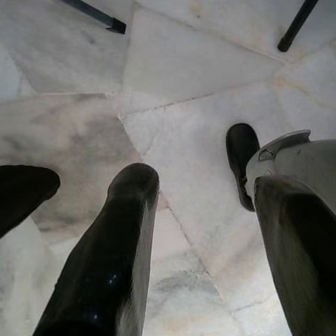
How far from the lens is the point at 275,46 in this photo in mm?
568

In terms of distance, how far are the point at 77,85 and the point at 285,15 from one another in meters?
0.463

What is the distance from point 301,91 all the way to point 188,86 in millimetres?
236

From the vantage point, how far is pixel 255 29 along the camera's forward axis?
56.9 cm

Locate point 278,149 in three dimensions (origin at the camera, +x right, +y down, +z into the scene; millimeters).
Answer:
(132, -21, 332)

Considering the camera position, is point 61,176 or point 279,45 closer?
point 279,45

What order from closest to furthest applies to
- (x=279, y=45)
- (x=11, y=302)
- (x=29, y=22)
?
(x=279, y=45) < (x=29, y=22) < (x=11, y=302)

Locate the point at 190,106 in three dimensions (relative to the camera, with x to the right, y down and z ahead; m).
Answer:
(0.048, -0.133, 0.610)

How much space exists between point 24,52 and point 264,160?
1.913 feet

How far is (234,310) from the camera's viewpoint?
65.1 cm

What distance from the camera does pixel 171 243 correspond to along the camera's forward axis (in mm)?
651

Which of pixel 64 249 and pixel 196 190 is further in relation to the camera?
pixel 64 249

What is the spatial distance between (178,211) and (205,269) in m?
0.149

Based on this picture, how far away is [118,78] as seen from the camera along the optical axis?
62.4 centimetres

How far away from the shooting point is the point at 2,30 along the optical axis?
0.648 m

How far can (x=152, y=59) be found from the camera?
0.607m

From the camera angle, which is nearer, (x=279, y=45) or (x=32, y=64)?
(x=279, y=45)

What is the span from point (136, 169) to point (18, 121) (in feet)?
2.200

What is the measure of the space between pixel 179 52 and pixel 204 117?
5.75 inches

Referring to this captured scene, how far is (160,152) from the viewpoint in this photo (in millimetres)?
633

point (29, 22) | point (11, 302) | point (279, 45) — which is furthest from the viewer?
point (11, 302)

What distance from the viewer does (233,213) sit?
0.623 m

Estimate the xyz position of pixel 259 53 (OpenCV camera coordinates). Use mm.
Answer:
(189, -237, 575)
